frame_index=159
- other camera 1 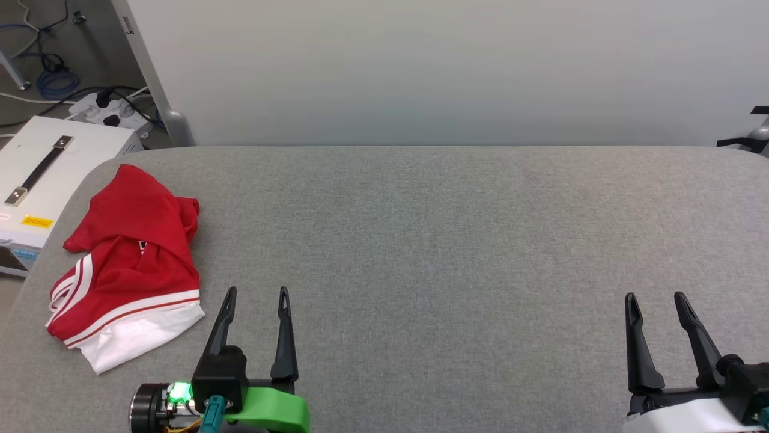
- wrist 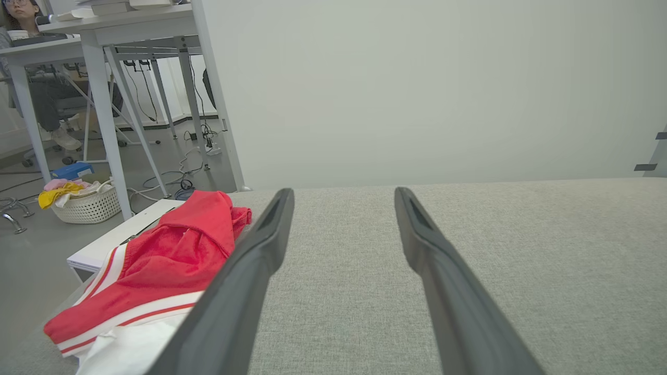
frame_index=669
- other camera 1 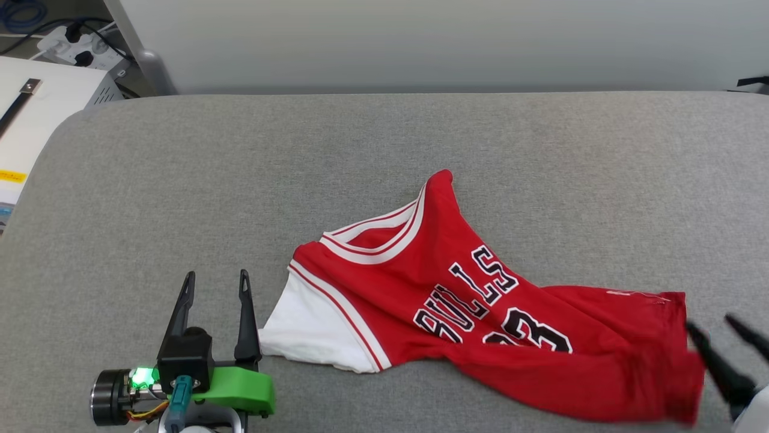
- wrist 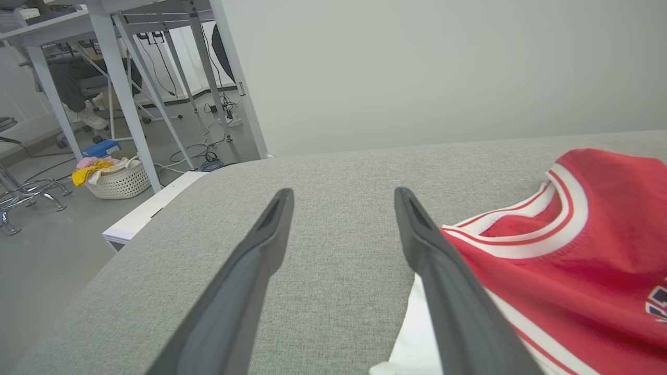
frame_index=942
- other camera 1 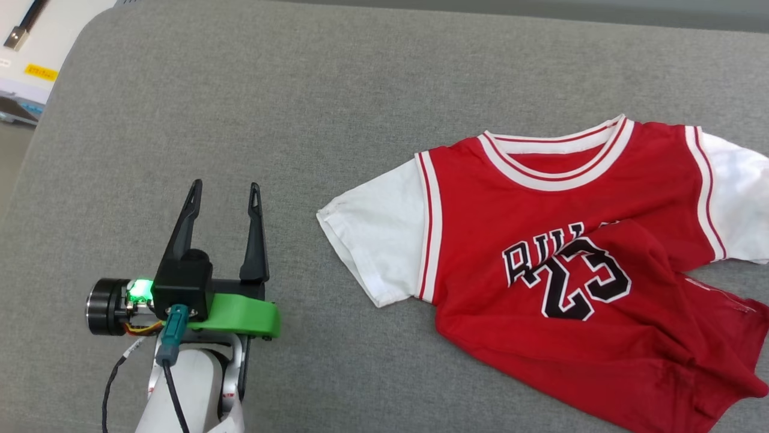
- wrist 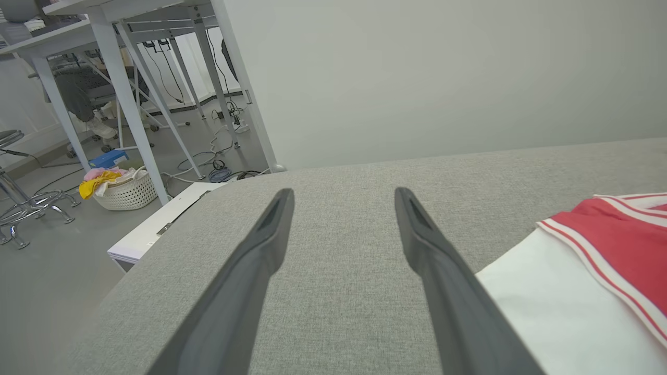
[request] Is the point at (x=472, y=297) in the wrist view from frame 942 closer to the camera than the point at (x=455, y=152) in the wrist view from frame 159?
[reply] yes
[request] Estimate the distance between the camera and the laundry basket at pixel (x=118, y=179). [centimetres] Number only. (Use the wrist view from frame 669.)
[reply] 110.6
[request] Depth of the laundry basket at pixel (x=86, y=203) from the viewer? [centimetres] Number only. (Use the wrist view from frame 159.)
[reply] 106.4
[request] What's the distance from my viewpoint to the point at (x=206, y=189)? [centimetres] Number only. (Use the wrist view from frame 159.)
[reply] 139.2
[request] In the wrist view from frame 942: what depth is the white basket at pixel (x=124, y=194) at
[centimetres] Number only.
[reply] 109.7
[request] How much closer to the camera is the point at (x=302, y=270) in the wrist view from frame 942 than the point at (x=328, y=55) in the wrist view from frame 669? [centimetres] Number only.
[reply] 34.3
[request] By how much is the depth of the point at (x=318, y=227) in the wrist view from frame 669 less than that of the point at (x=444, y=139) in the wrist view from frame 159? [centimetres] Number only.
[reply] 39.4
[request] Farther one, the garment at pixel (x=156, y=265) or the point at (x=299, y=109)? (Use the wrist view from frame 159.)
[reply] point at (x=299, y=109)
